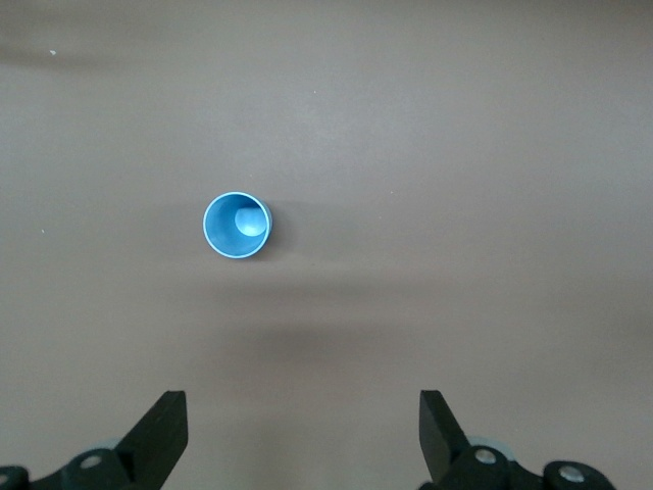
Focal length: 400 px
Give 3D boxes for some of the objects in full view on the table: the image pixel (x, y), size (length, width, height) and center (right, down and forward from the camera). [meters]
- blue plastic cup: [236, 225]; [0.083, 0.082, 0.051]; [-0.120, -0.030, 0.547] m

